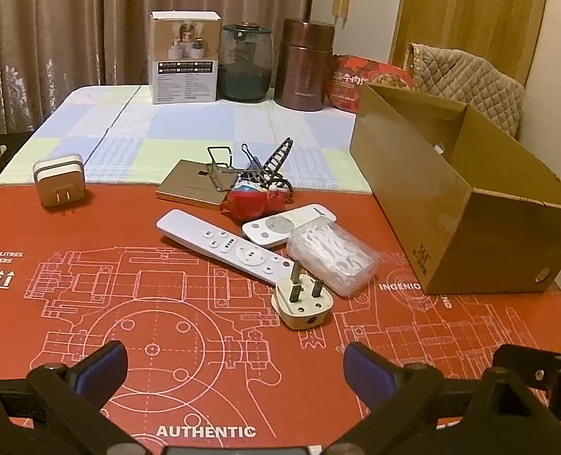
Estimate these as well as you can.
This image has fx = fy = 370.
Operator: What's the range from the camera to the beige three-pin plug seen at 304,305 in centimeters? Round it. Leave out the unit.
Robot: 31
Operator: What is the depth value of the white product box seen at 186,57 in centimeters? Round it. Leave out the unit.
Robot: 66
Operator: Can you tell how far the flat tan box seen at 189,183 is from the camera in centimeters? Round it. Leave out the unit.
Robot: 47
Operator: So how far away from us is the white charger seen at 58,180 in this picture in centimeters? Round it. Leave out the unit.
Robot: 38
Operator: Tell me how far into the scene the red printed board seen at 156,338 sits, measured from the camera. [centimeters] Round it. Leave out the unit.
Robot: 28
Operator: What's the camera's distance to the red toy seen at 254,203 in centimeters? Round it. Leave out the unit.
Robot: 41
